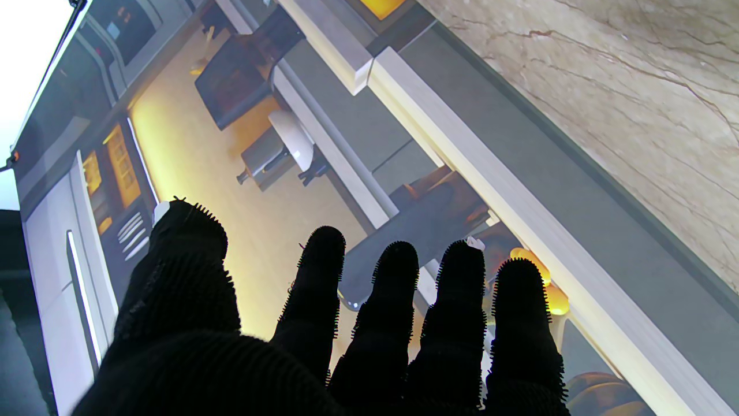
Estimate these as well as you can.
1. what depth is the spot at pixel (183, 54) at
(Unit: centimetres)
Somewhere near 74.2 centimetres.
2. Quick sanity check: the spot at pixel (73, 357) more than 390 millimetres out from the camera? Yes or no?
yes
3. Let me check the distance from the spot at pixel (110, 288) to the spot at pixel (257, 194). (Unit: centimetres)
They're about 48.1 centimetres apart.
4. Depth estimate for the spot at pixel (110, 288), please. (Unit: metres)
It's 0.741 metres away.
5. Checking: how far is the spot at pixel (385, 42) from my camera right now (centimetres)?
That's 54.4 centimetres.
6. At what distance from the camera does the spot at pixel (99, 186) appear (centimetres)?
Its depth is about 80.5 centimetres.
